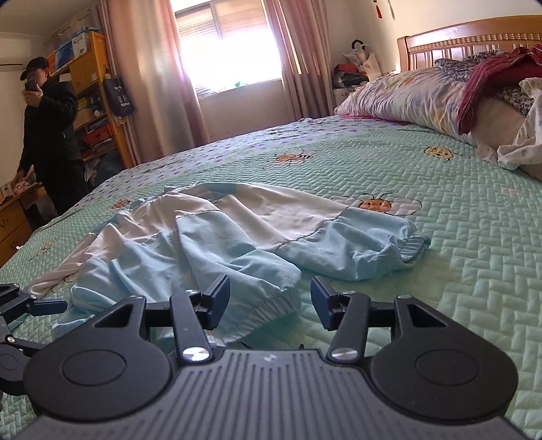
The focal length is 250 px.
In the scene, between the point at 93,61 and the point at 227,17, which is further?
the point at 227,17

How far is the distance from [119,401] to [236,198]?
1.456 feet

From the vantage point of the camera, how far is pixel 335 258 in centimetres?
25.6

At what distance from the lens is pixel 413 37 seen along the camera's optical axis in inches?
45.72

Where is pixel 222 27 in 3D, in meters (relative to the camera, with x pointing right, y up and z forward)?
(-0.609, 2.423, 2.464)

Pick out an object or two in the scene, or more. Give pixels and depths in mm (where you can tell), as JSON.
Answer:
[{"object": "garment", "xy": [220, 237], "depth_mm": 369}, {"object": "blue hem", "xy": [268, 305], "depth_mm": 195}, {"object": "wooden headboard", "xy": [457, 44]}, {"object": "bright curtained window", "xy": [230, 44]}]

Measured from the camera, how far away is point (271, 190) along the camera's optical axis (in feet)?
1.547

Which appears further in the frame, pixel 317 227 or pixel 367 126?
pixel 367 126

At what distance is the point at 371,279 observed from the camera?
22.9cm

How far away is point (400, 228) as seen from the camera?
25.9cm

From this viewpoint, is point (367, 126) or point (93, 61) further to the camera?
point (93, 61)

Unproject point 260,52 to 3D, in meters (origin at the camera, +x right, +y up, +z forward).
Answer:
(-0.127, 2.009, 2.549)

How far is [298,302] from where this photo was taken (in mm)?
202

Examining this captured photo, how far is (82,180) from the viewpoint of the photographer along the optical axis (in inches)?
51.23

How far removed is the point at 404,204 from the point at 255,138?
108.3 cm

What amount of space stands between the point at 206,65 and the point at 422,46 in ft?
7.296

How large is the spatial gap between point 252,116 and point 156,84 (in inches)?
40.64

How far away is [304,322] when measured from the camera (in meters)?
0.205
